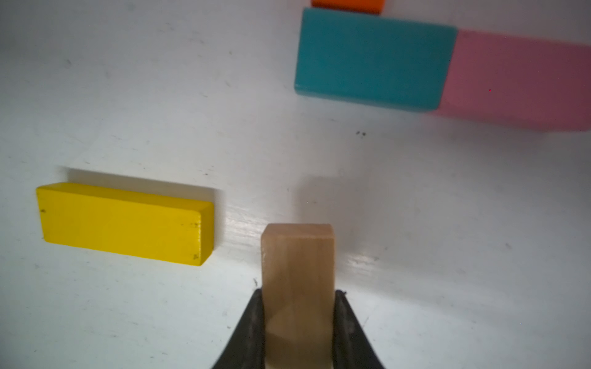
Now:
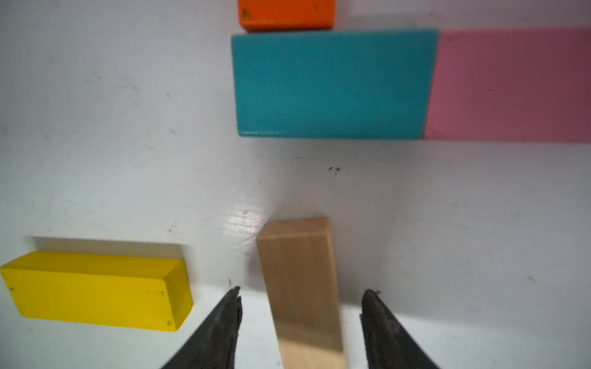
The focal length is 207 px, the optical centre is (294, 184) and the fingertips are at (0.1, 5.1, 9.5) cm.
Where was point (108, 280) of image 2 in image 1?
[145, 210]
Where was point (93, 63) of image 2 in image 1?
[168, 16]
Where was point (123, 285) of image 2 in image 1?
[159, 216]
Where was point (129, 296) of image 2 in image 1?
[162, 228]
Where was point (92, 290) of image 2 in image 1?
[126, 220]
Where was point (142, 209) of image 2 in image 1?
[184, 151]
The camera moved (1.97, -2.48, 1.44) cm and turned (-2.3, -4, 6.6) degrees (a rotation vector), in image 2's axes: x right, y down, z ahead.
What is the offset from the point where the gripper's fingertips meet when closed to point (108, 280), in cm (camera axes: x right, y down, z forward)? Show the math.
Match in image 1: (145, 210)
Lens distortion: small
Without the rotation = (145, 210) rotated by (2.3, 4, -6.6) degrees = (170, 216)
Parallax in y = 216 − 280 = -64 px
Pixels from centre = 216 − 184 = 32 px
Depth = (focal length × move down − pixels from centre × move ahead) ÷ parallax = (207 × (-2.48) − 32 × 1.44) ÷ (-64) = (-513.36 − 46.08) ÷ (-64) = -559.44 ÷ (-64) = 8.7 cm
Right of the camera ≈ -7.9 cm
Down from the camera ≈ 3.8 cm
From the fingertips = (right, down, depth) − fingertips = (-7.9, 3.8, 8.7) − (0.1, 5.1, 9.5) = (-8.0, -1.3, -0.8) cm
If I closed now, would that point be between the fingertips? no
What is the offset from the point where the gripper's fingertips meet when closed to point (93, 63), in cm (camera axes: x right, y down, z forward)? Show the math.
Match in image 1: (168, 16)
Lens distortion: small
Without the rotation = (168, 16) rotated by (2.3, 4, -6.6) degrees = (165, 24)
Parallax in x = 165 − 93 = 72 px
Pixels from centre = 165 − 294 = -129 px
Depth = (focal length × move right − pixels from centre × move ahead) ÷ parallax = (207 × 1.97 − (-129) × 1.44) ÷ 72 = (407.79 − (-185.76)) ÷ 72 = 593.55 ÷ 72 = 8.2 cm
Right of the camera ≈ -8.0 cm
Down from the camera ≈ -4.5 cm
From the fingertips = (right, down, depth) − fingertips = (-8.0, -4.5, 8.2) − (0.1, 5.1, 9.5) = (-8.1, -9.6, -1.3) cm
If I closed now, would that point be between the fingertips? no
